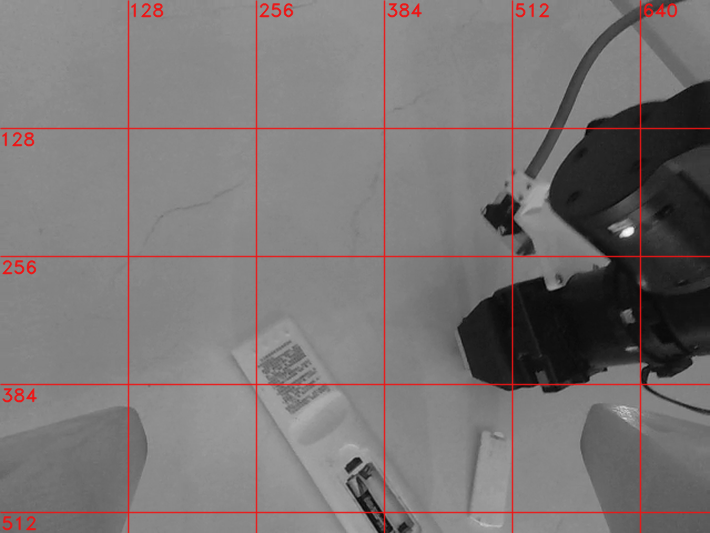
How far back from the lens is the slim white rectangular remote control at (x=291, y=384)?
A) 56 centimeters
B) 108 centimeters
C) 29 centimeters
C)
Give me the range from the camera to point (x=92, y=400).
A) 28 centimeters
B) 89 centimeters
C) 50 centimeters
A)
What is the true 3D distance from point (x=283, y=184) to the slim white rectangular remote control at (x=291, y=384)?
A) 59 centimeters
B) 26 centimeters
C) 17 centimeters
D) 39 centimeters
C)
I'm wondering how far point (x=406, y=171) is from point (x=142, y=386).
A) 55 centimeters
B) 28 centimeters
B)
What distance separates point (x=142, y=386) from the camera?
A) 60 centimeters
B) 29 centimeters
B)
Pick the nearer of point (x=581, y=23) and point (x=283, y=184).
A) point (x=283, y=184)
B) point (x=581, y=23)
A)
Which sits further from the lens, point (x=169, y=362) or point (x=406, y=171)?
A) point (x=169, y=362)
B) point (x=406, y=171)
B)
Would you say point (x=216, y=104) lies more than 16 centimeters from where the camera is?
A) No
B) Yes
B)
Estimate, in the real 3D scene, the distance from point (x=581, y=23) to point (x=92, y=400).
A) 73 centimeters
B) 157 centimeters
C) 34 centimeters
A)
